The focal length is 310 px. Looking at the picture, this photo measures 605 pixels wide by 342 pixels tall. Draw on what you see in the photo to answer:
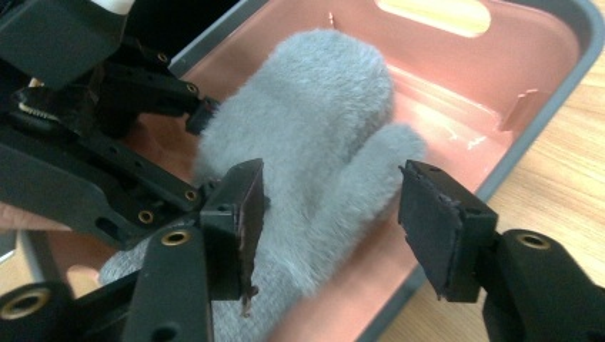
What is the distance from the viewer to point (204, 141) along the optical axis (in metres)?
0.168

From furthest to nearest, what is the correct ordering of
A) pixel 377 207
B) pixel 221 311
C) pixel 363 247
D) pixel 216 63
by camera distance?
pixel 216 63
pixel 363 247
pixel 377 207
pixel 221 311

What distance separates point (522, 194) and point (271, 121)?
15.9 cm

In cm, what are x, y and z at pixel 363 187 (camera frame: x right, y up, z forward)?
(3.3, -0.9, 16.8)

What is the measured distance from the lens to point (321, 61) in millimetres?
191

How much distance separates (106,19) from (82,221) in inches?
2.73

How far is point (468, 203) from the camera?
74 millimetres

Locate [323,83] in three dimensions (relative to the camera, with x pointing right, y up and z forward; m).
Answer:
(0.013, 0.052, 0.185)

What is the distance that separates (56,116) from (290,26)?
189mm

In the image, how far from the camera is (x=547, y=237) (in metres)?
0.067

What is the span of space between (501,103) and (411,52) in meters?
0.073

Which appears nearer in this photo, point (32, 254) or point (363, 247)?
point (32, 254)

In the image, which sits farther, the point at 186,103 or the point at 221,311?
the point at 186,103

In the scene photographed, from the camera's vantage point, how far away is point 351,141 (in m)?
0.179

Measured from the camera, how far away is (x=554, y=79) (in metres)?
0.157

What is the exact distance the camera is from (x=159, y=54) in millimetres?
166

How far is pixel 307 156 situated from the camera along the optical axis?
0.553 feet

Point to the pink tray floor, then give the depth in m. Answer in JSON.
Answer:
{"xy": [457, 79], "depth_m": 0.221}
